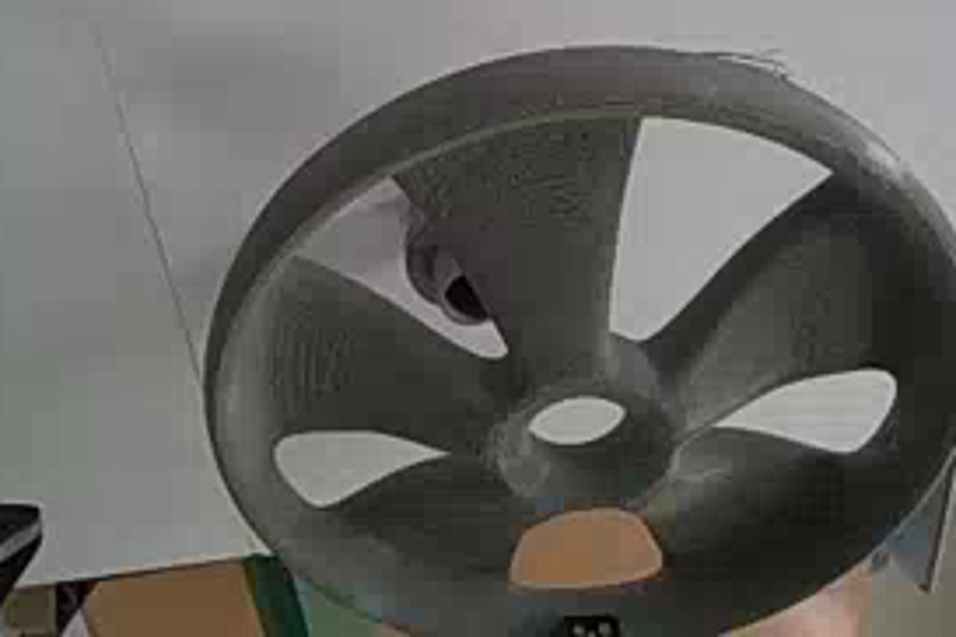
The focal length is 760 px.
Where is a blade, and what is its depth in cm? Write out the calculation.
Location: (369, 372)
Endpoints: (262, 324), (476, 452)
Size in the image = √((476 − 262)² + (452 − 324)²) = 249 px
Actual size ≈ 9.5 cm
Depth = focal length × actual size / size in the image = 760 × 9.5 / 249 = 29.0 cm
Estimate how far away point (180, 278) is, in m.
0.520
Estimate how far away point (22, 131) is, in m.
0.470
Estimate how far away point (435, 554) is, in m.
0.351
